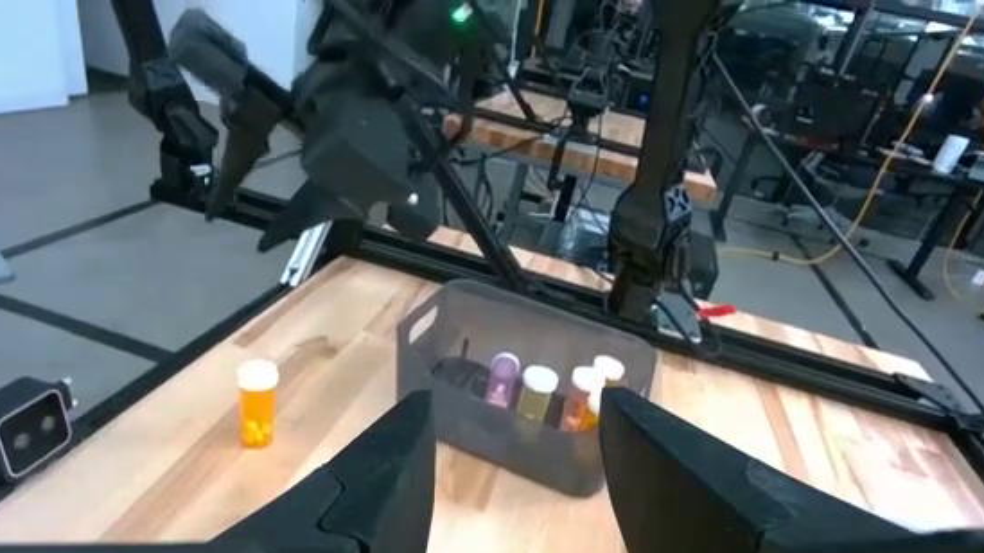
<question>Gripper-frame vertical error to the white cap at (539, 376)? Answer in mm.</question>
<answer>down by 146 mm</answer>
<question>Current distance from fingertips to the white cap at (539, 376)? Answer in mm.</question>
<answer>approx. 351 mm</answer>
